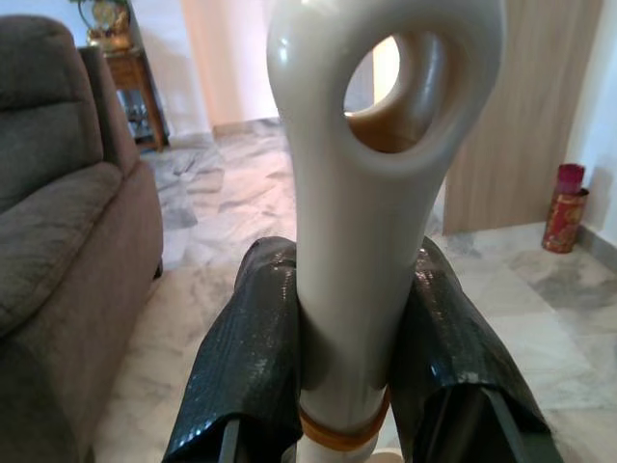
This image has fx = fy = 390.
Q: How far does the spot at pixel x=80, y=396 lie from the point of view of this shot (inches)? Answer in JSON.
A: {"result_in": 33.3}
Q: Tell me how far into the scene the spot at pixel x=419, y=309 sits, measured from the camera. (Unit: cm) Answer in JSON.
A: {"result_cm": 6.7}
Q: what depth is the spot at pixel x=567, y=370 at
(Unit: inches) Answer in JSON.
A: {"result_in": 39.2}
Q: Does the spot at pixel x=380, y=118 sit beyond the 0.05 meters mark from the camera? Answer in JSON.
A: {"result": true}
